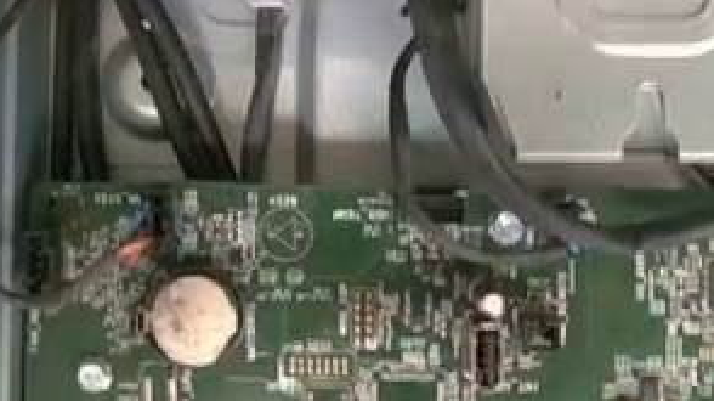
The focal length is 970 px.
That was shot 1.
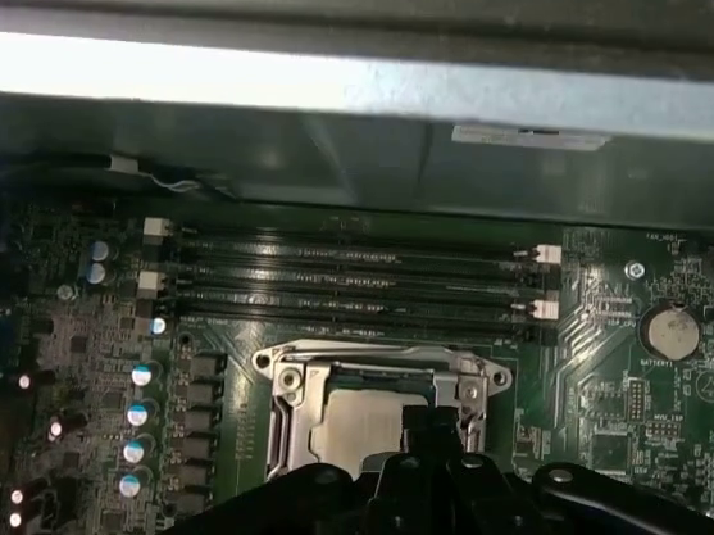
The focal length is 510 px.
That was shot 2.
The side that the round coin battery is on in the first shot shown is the left.
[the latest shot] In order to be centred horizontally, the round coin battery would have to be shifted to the left.
